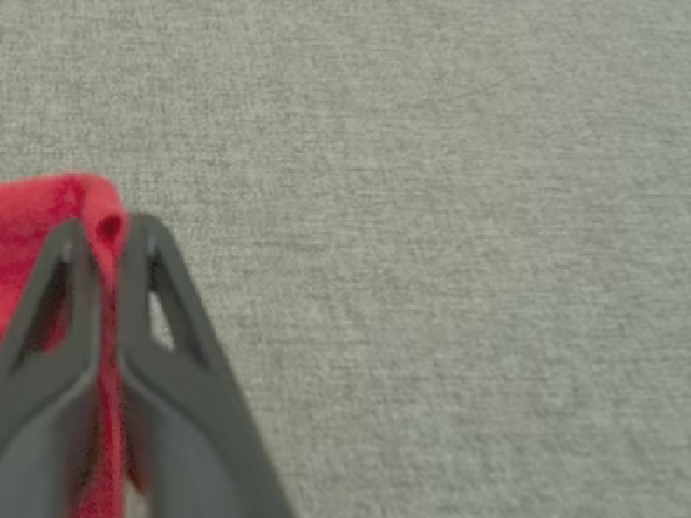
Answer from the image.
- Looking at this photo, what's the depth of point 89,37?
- About 7.4 in.
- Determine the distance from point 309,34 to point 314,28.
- About 0.1 in.
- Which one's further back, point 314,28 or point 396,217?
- Point 314,28.
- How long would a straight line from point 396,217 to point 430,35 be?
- About 2.6 in.
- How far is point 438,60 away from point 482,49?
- About 0.6 in.
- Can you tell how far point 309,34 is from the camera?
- About 8.4 in.
